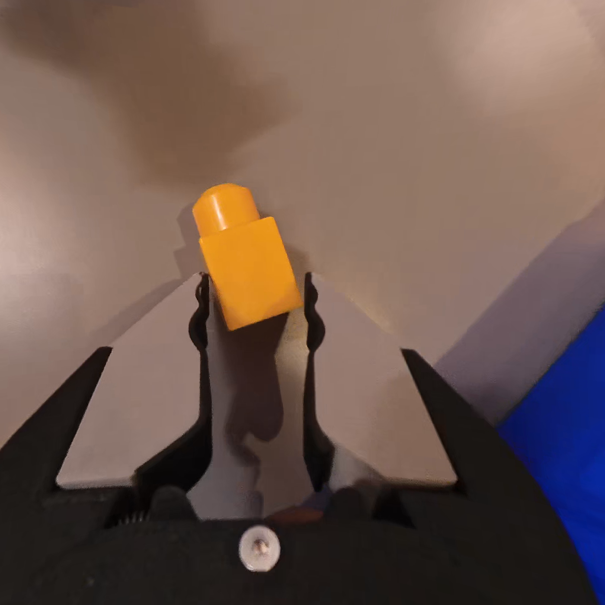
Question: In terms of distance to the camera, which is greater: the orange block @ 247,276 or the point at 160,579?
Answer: the orange block @ 247,276

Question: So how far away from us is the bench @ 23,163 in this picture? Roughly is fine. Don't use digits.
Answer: fourteen centimetres

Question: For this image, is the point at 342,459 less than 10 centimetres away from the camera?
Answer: yes

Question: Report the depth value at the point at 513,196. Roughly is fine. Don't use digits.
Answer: twenty-one centimetres

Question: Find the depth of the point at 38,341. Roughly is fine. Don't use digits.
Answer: fourteen centimetres

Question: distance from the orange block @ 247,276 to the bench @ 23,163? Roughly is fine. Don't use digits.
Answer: twelve centimetres

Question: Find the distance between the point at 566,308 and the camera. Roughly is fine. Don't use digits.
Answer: twenty-one centimetres

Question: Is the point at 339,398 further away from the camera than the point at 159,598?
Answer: yes

